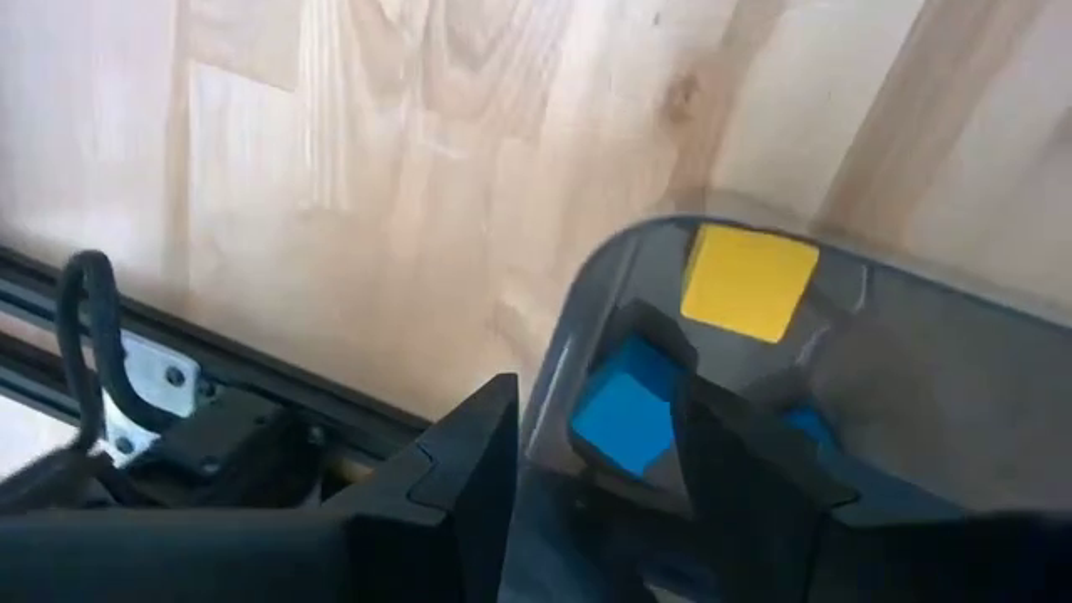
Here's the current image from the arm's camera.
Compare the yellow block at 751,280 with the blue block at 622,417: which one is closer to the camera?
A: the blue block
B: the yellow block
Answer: B
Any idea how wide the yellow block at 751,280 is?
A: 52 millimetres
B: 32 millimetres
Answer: B
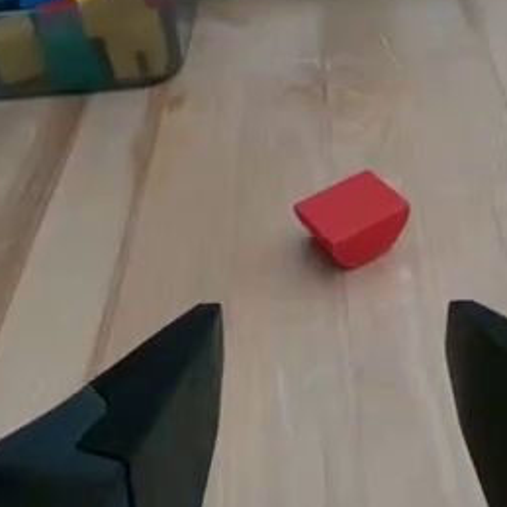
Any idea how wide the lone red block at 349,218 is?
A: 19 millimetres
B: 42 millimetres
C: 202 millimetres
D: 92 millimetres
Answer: B
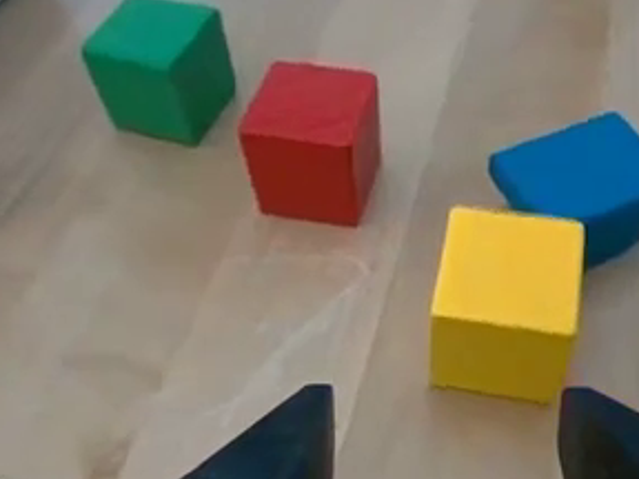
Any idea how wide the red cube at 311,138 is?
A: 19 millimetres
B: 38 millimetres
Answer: B
